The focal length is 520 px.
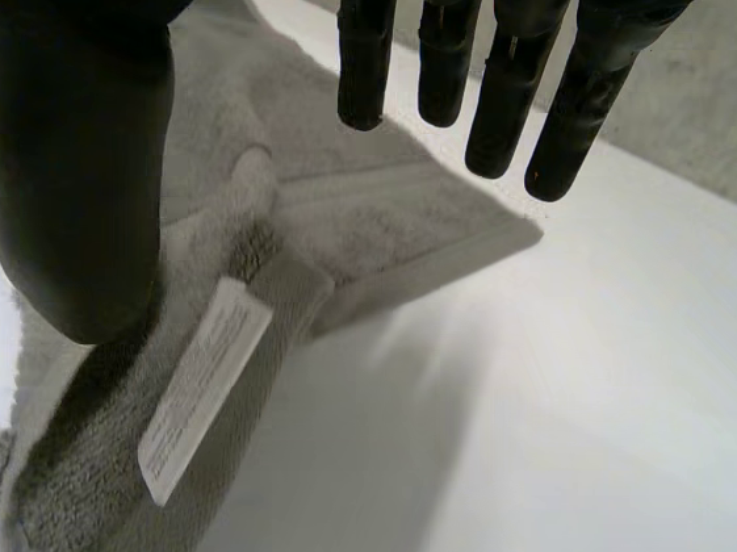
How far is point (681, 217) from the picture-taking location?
1.781 ft

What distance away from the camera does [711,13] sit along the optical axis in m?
0.58

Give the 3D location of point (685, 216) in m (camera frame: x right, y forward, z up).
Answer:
(0.332, 0.550, 0.063)

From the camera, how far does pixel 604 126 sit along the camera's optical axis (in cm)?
66.7

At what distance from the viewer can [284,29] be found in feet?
1.97

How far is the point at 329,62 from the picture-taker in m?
0.57

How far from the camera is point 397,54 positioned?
67.3 cm

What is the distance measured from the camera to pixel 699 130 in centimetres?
63.3

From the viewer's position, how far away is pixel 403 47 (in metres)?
0.70

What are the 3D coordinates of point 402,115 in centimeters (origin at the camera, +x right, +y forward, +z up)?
(3.5, 53.7, 16.6)

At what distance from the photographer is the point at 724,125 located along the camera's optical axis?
62.2 cm
